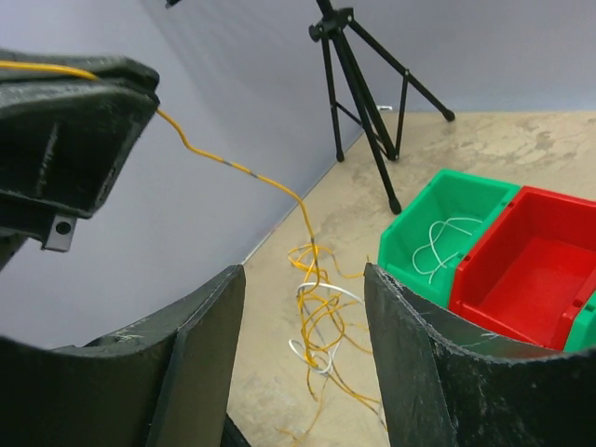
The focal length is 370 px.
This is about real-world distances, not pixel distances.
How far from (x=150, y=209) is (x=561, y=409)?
2.372 ft

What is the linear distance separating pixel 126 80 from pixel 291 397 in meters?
0.48

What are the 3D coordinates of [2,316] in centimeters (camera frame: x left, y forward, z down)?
(48.7, 58.2, 14.0)

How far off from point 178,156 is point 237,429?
481mm

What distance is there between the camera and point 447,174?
0.52 m

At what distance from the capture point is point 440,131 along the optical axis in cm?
73.4

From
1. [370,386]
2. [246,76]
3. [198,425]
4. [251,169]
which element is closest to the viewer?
[198,425]

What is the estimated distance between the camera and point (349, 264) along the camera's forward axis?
611 millimetres

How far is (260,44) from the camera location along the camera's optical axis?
2.430 feet

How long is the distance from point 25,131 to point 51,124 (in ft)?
0.04

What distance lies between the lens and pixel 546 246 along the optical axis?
17.98 inches

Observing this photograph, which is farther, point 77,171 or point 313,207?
point 313,207

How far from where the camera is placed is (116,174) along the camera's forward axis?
0.495 feet

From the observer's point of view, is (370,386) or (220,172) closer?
(370,386)

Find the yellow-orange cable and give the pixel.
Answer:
(237,168)

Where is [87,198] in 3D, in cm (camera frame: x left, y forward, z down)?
(9.7, 16.2, -1.4)

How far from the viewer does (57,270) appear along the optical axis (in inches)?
24.20

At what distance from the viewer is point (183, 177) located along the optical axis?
0.71 m
